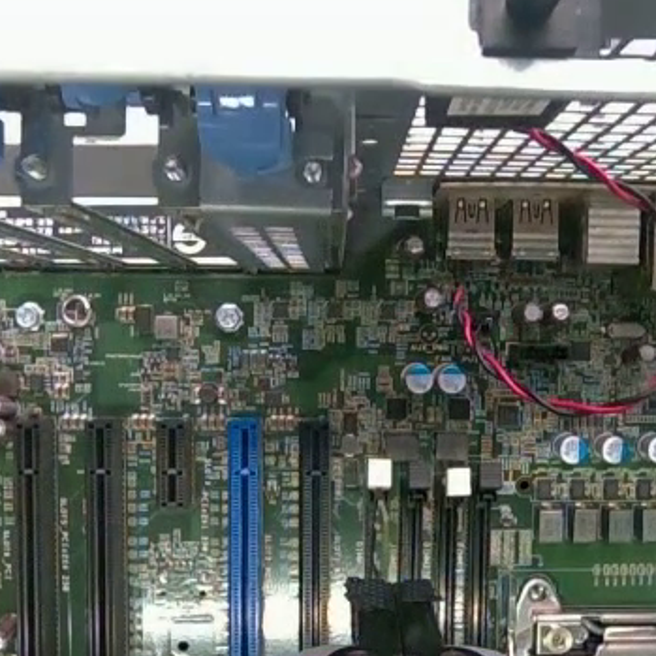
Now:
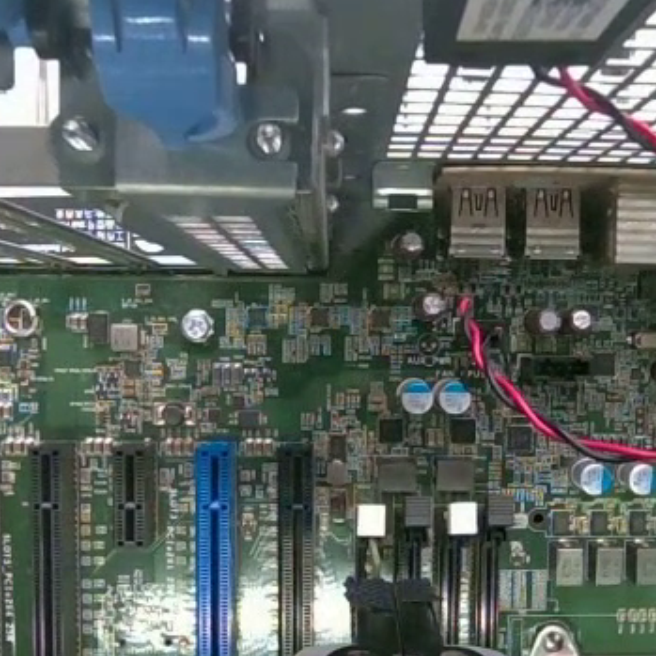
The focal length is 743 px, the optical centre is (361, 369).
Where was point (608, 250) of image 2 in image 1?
[581, 252]
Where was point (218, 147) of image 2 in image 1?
[276, 178]
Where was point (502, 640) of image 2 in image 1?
[493, 591]
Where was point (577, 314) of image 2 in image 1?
[557, 307]
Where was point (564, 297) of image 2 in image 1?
[546, 293]
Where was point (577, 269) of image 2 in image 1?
[557, 269]
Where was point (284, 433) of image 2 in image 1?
[304, 410]
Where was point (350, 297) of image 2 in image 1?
[361, 293]
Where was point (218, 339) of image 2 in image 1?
[247, 329]
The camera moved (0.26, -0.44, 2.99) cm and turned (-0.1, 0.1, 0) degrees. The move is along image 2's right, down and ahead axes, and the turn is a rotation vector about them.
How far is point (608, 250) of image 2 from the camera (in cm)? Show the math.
Same point in image 1: (581, 252)
Lens distortion: small
With the camera's turn undone = (581, 252) rotated by (0.1, -0.1, 0) degrees = (580, 251)
Parallax in x = 580 − 608 = -28 px
Pixels from centre = 580 − 361 = 219 px
Depth = (focal length × move right − pixels from centre × move ahead) ÷ parallax = (743 × 0.26 − 219 × 2.99) ÷ (-28) = (193.18 − 654.81) ÷ (-28) = -461.63 ÷ (-28) = 16.5 cm
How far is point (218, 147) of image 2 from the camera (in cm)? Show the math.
Same point in image 1: (276, 178)
Lens distortion: small
With the camera's turn undone = (276, 178) rotated by (0.1, -0.1, 0) degrees = (275, 177)
Parallax in x = 275 − 218 = 57 px
Pixels from centre = 275 − 361 = -86 px
Depth = (focal length × move right − pixels from centre × move ahead) ÷ parallax = (743 × 0.26 − (-86) × 2.99) ÷ 57 = (193.18 − (-257.14)) ÷ 57 = 450.32 ÷ 57 = 7.9 cm
